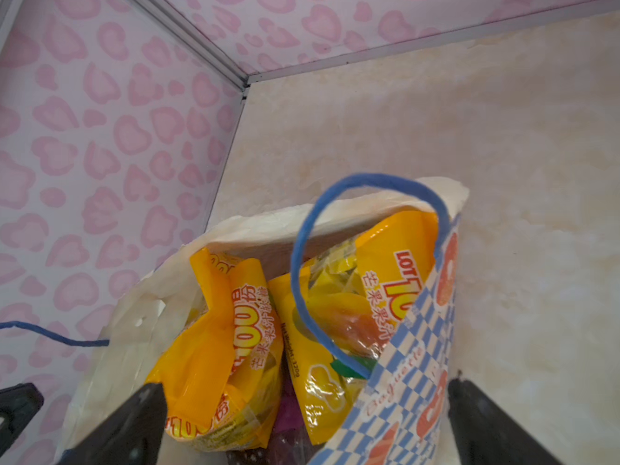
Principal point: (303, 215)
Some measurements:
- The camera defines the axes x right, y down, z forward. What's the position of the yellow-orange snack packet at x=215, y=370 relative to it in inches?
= (-2.4, 3.7, 8.3)
